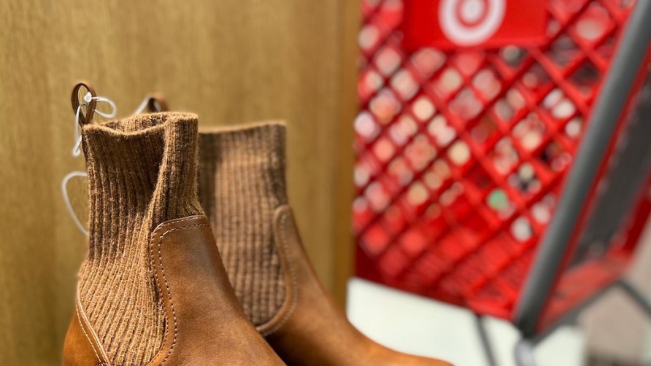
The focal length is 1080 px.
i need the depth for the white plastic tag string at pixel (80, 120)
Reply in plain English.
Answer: The estimated depth of the white plastic tag string at pixel (80, 120) from the camera is 65.5 cm.
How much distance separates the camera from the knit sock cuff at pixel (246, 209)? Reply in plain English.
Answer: Along the camera's viewing axis, the knit sock cuff at pixel (246, 209) is 72.8 cm out.
